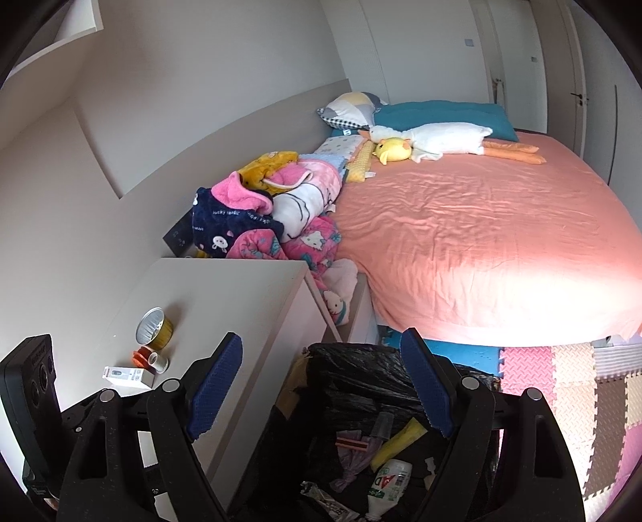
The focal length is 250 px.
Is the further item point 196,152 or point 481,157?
point 481,157

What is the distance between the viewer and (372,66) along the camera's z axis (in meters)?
1.90

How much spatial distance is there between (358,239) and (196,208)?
1.750 feet

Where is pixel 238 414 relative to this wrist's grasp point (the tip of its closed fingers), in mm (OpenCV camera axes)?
(-106, 145, 130)

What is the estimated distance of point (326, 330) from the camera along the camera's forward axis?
511 mm

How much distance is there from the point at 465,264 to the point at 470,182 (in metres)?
0.51

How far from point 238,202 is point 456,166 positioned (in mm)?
1067

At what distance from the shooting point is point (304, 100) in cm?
130.8

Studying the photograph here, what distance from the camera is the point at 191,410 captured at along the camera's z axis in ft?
0.21

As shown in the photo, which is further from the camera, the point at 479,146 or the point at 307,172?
the point at 479,146

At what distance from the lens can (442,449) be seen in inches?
13.45

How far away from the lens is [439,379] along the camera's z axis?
75mm

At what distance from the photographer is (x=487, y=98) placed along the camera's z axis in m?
1.71

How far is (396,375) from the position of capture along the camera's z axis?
1.132 ft

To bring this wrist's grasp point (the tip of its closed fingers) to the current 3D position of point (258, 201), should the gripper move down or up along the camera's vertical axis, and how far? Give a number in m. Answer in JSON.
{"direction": "up", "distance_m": 0.215}

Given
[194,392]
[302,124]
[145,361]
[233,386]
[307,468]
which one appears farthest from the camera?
[302,124]

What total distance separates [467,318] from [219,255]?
0.82 meters

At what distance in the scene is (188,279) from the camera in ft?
1.58

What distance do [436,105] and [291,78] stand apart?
1025 millimetres

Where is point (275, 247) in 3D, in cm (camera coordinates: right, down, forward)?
(-11.6, -5.8, 61.1)

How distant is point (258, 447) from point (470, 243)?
2.590 feet

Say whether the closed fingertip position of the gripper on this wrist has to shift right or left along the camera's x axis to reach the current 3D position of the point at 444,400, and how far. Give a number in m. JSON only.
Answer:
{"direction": "right", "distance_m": 0.040}

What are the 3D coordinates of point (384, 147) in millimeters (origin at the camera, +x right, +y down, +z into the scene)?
(347, -674, 1204)

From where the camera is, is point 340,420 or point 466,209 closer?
point 340,420

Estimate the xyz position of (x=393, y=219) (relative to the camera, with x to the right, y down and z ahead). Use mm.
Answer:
(266, -187, 873)

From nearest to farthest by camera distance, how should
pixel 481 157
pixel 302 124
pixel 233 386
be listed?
1. pixel 233 386
2. pixel 481 157
3. pixel 302 124

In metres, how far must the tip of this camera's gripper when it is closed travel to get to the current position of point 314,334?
0.34
